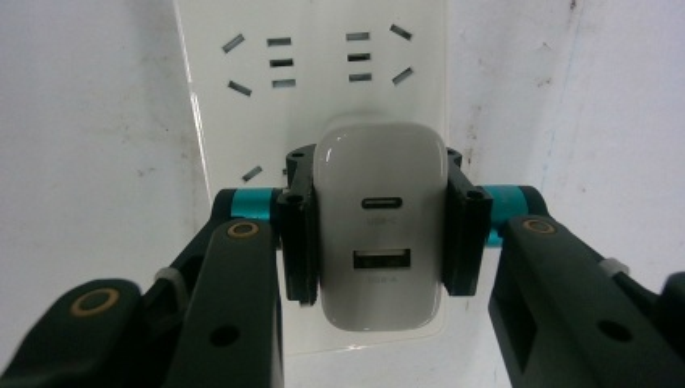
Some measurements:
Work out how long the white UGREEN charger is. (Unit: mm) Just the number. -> 55
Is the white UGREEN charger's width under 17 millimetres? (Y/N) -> N
